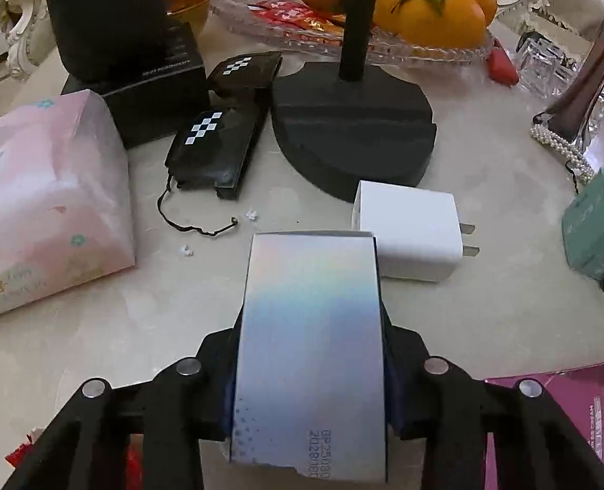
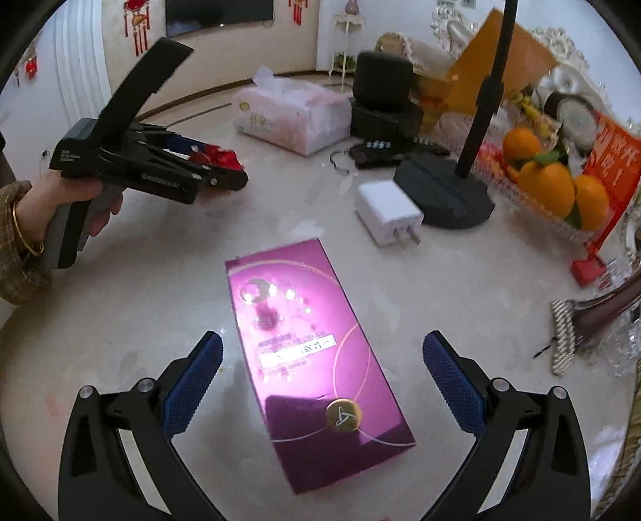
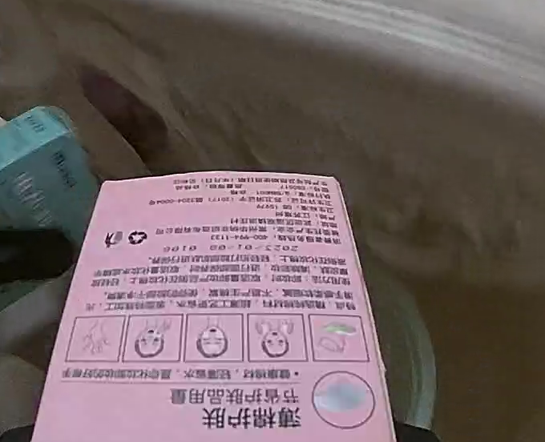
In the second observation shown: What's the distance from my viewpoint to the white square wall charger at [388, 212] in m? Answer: approximately 0.167 m
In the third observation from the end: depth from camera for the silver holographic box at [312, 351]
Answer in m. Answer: approximately 0.083 m
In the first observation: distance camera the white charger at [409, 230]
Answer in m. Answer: approximately 0.119 m
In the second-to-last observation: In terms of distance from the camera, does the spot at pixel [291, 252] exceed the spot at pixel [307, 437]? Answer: yes
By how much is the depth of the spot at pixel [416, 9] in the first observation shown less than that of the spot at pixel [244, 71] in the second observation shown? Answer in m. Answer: 1.931 m
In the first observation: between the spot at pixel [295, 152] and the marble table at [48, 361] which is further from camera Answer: the spot at pixel [295, 152]
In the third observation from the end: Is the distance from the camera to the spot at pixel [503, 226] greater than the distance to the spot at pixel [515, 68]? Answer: no
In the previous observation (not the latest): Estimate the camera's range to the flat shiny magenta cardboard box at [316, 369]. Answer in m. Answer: approximately 0.101 m
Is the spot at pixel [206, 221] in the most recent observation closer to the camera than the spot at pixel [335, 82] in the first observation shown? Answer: yes
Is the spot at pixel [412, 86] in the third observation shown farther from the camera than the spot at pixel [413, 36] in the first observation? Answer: no
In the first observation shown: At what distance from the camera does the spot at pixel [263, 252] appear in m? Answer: approximately 0.100 m
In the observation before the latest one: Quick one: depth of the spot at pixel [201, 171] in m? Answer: approximately 0.146 m
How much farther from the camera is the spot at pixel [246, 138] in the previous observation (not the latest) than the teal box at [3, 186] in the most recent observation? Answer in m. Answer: 0.146 m
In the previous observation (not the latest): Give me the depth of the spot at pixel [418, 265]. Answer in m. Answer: approximately 0.176 m
